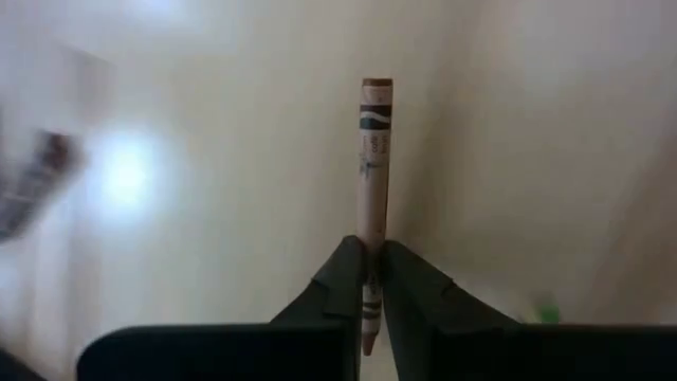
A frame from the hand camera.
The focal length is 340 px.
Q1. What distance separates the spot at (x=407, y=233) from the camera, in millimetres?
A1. 113mm

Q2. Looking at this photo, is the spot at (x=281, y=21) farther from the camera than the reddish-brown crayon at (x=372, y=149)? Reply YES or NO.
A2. YES

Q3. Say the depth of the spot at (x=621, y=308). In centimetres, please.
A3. 9.4cm

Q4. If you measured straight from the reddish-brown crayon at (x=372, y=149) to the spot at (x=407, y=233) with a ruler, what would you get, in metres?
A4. 0.036m

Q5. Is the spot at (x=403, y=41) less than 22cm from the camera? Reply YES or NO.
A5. YES

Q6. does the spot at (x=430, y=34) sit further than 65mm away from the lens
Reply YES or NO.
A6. YES

